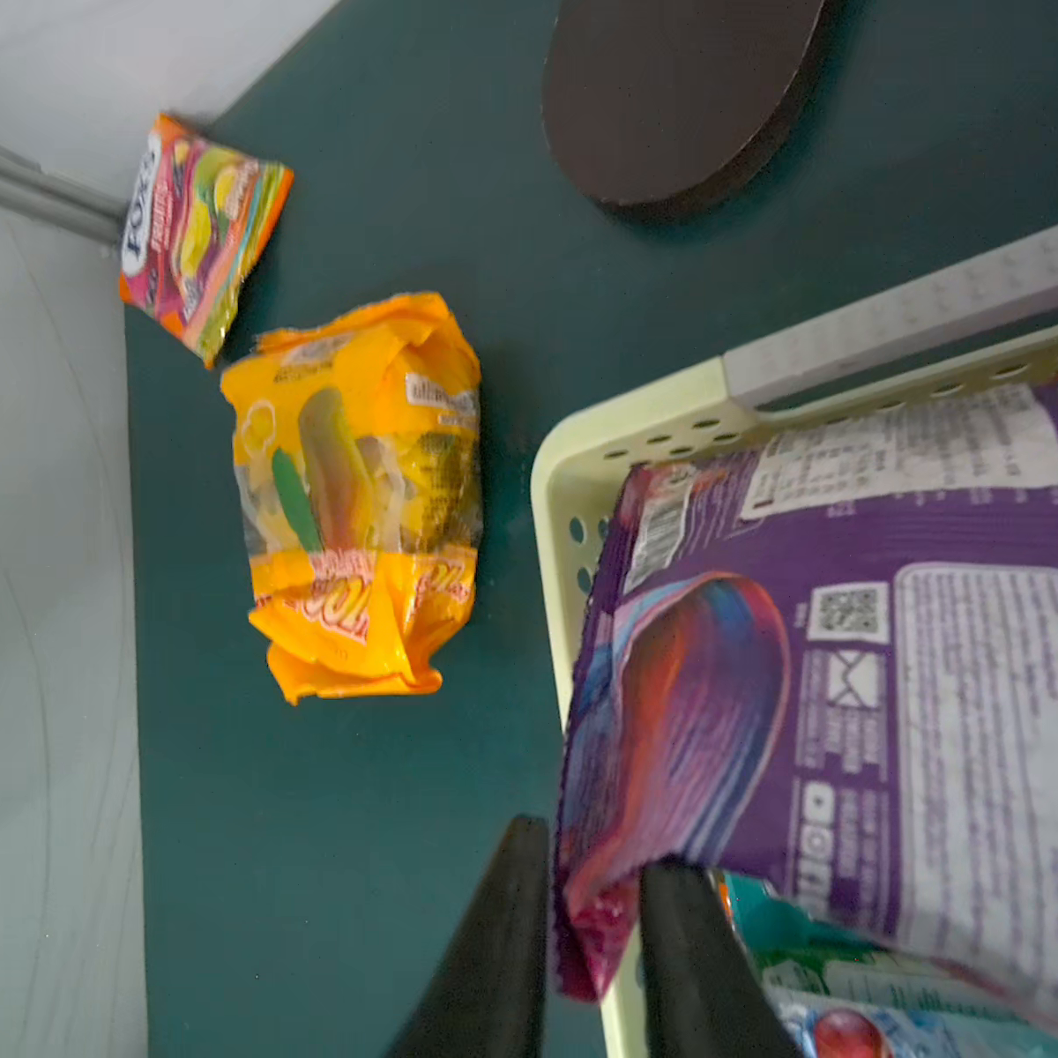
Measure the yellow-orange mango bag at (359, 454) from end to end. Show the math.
Actual size ≈ 16.5 cm
Opposite edges: (343, 317), (389, 693)
Size in pixels = √((389 - 343)² + (693 - 317)²) = 379 px
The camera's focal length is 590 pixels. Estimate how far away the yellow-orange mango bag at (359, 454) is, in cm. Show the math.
Distance from the camera = focal length × actual size / size in pixels = 590 × 16.5 / 379 = 25.7 cm
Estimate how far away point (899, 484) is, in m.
0.13
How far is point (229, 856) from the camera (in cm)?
39.4
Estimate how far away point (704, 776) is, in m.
0.10
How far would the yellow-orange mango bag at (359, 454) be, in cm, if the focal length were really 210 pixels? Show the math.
Distance from the camera = focal length × actual size / size in pixels = 210 × 16.5 / 379 = 9.1 cm
